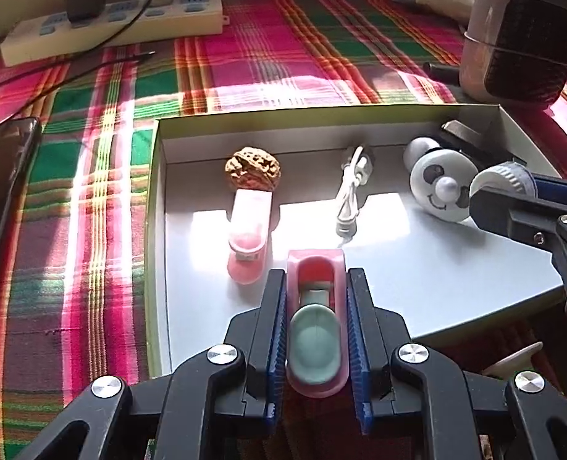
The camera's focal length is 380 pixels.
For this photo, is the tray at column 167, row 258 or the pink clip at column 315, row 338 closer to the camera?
Looking at the tray at column 167, row 258 and the pink clip at column 315, row 338, what sits nearer the lens is the pink clip.
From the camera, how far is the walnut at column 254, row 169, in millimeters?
The depth of the walnut at column 254, row 169 is 198 mm.
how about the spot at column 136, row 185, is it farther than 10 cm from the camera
Yes
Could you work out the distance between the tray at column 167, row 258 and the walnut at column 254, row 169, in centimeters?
The direct distance between the tray at column 167, row 258 and the walnut at column 254, row 169 works out to 6 cm.
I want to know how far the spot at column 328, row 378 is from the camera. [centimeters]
The distance between the lens and the spot at column 328, row 378 is 9 cm.
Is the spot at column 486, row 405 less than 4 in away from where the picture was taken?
Yes
